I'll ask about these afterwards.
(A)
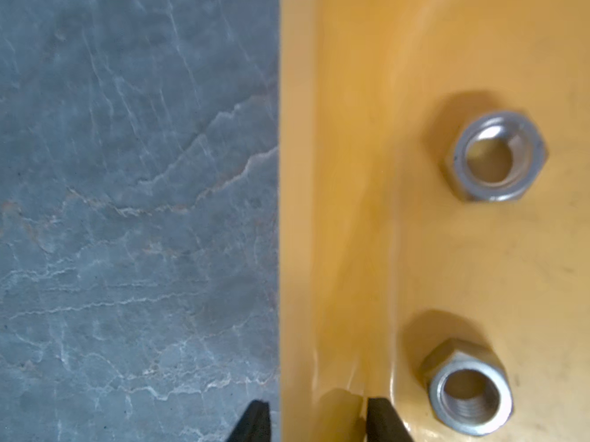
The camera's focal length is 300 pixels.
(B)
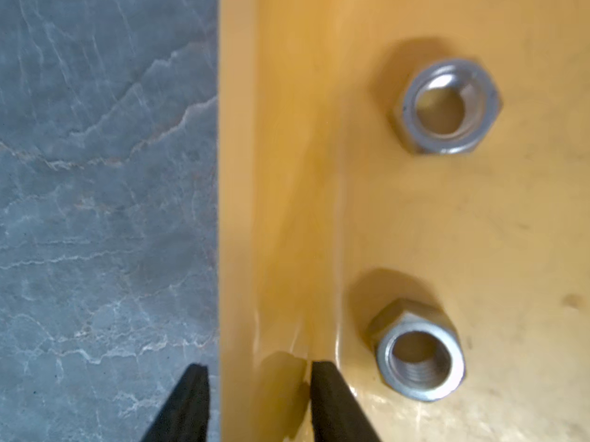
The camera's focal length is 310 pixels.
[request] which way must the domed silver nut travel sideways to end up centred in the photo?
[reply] left
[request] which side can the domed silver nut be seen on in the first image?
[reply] right
